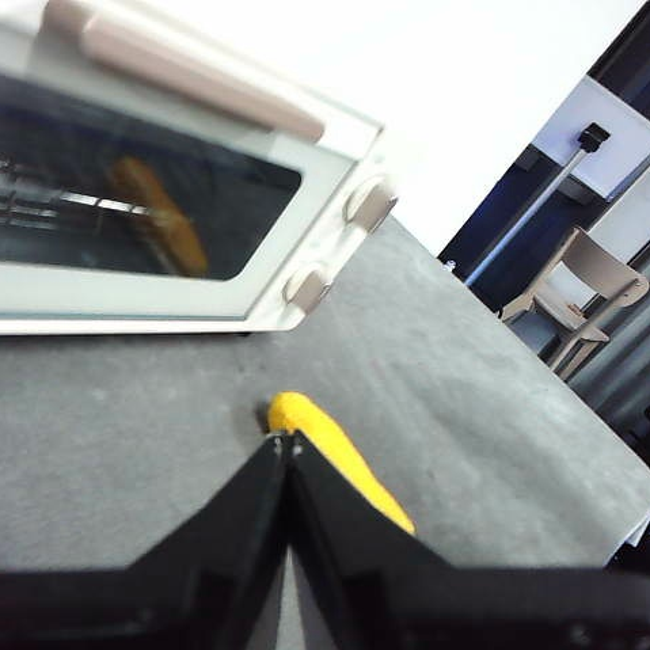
gripper has to go left to reach the beige handle? Answer yes or no. -> yes
Distance from the jaw tips to the beige handle along the approach axis? -> 128 mm
vertical offset, wrist-cam image, gripper line to the beige handle -> 86 mm up
